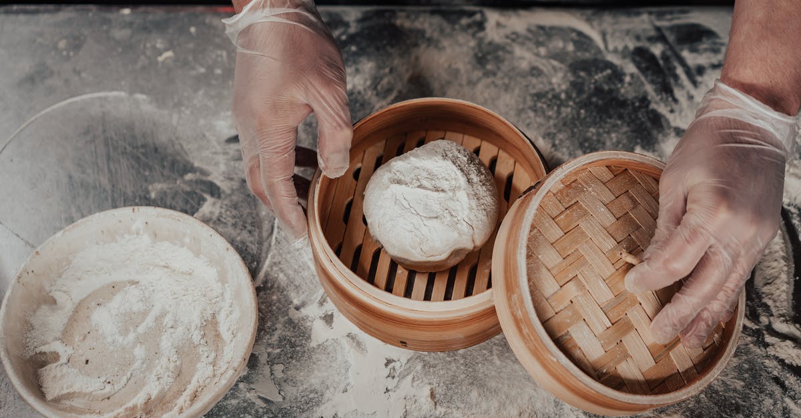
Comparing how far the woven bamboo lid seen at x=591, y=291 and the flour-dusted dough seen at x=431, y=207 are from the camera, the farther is the flour-dusted dough.
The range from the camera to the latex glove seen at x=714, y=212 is 39.1 cm.
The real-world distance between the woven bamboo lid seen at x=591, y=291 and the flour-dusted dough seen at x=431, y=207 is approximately 12.6 cm.
